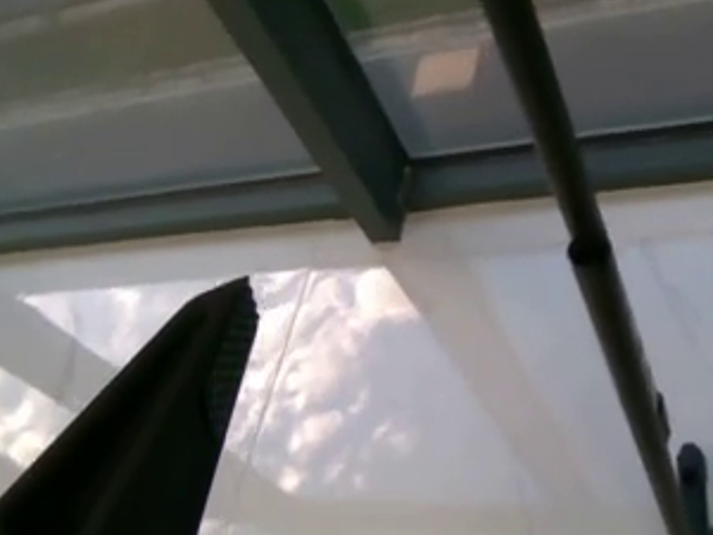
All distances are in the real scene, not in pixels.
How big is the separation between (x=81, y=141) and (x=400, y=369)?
0.83 meters

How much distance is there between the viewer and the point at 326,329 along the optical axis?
56.77 inches

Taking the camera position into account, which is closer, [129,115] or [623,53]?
[623,53]

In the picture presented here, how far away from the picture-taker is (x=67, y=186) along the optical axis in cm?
182.9

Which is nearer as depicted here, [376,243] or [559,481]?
[559,481]

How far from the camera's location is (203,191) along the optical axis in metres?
1.71

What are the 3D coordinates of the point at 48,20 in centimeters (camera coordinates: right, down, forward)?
(-51.3, -41.8, 145.6)

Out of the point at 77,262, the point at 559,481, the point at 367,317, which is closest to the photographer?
the point at 559,481

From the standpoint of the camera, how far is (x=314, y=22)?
125.8 cm

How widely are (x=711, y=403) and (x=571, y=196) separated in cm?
80.1

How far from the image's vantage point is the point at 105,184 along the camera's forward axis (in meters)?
1.79

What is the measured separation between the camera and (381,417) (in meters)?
1.29

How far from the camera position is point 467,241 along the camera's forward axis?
1418 millimetres

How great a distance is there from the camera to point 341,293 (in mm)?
1476

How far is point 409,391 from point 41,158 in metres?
0.97

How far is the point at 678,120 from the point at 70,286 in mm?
1314

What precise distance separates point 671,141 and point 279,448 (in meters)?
0.85

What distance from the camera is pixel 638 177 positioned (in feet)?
4.24

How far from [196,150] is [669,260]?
951 millimetres

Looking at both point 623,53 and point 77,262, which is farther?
point 77,262

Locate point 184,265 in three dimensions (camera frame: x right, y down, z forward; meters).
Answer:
(-0.348, -0.002, 1.698)

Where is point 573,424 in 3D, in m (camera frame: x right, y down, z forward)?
(0.329, 0.238, 1.131)

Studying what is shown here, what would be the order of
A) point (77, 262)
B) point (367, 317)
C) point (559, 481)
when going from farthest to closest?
point (77, 262)
point (367, 317)
point (559, 481)
